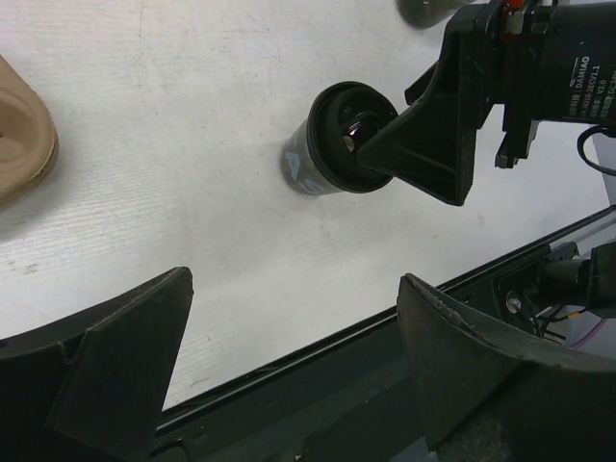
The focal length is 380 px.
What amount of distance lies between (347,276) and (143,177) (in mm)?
221

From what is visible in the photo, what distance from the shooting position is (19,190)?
24.2 cm

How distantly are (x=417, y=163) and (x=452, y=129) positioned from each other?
0.034 meters

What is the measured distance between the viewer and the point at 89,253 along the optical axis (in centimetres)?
29.6

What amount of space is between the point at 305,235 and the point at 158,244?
141 mm

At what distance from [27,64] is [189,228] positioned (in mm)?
175

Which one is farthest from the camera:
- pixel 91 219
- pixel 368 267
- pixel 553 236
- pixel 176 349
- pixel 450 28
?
pixel 553 236

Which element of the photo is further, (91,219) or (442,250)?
(442,250)

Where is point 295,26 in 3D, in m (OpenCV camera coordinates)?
(-0.011, -0.224, 0.402)

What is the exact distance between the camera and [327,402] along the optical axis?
378 mm

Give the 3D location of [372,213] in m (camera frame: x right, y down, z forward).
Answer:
(0.074, -0.025, 0.424)

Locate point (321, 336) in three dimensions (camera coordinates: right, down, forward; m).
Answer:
(0.016, 0.102, 0.382)

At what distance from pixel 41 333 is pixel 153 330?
3.3 cm

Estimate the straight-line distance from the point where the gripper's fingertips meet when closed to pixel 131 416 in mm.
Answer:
72

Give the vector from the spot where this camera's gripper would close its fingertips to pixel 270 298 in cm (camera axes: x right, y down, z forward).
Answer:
(-2.8, 4.3, 21.2)

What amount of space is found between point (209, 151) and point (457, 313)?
0.971 ft

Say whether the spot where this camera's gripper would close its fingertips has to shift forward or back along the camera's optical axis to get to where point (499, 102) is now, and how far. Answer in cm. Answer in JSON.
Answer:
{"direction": "forward", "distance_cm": 4.6}

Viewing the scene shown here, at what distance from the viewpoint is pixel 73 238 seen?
0.292 m

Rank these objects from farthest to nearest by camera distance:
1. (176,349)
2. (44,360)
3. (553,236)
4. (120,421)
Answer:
(553,236), (176,349), (120,421), (44,360)

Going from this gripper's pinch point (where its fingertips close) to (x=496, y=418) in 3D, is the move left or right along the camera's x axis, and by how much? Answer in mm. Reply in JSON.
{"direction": "right", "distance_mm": 41}

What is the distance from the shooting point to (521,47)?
17.0 centimetres

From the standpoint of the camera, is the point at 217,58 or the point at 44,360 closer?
the point at 44,360

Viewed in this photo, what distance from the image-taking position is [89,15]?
1.023ft

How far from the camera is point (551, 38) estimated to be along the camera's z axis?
0.576ft

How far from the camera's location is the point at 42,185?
286 mm

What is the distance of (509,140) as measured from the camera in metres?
0.203

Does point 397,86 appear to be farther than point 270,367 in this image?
Yes
